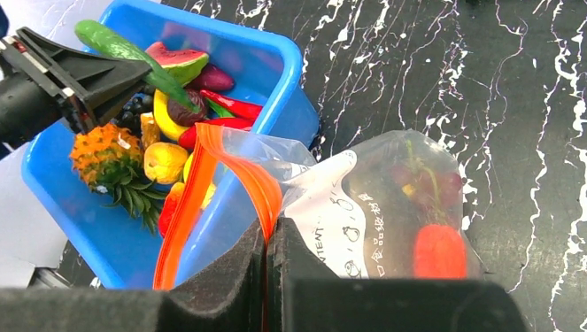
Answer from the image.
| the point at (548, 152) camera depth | 341 mm |
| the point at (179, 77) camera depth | 522 mm |
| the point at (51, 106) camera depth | 364 mm |
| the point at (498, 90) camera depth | 380 mm |
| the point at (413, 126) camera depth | 411 mm |
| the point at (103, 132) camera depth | 549 mm |
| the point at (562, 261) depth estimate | 310 mm |
